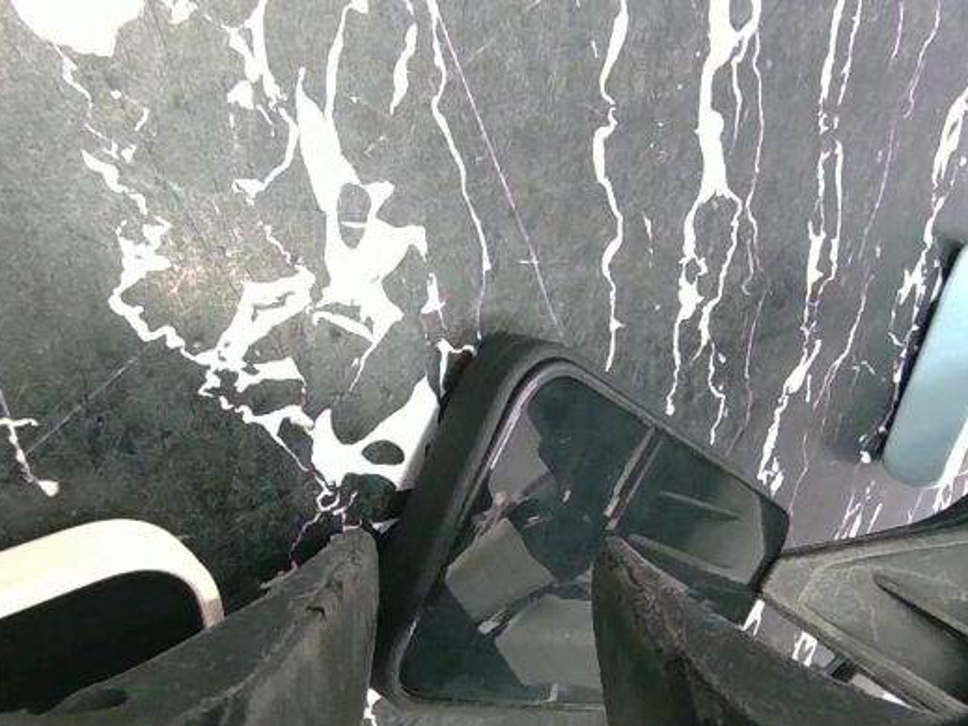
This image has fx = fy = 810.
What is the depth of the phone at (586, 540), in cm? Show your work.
True span ≈ 7.1 cm
Endpoints: (513, 705), (645, 410)
Span in the image = √((645 − 513)² + (705 − 410)²) = 323 px
Depth = focal length × true span ÷ span in the image = 810 × 7.1 ÷ 323 = 17.8 cm
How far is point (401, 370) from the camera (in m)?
0.142
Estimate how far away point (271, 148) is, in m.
0.111
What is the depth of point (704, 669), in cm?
8.4
